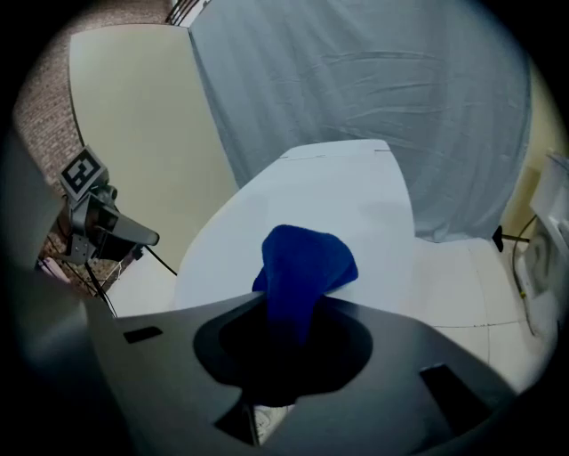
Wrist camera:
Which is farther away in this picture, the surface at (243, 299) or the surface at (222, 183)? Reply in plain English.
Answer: The surface at (222, 183) lies farther out.
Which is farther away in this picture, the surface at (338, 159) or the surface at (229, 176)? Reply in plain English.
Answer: The surface at (229, 176) lies farther out.
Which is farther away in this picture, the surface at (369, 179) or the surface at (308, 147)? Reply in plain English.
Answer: The surface at (308, 147) lies farther out.
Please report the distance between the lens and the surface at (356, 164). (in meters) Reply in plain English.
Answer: Roughly 0.303 m.
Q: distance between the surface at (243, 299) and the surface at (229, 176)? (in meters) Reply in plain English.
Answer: About 1.095 m.
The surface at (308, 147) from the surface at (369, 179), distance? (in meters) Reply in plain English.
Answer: The distance is about 0.369 m.
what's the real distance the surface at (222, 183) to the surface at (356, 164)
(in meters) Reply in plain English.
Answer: Just about 0.933 m.
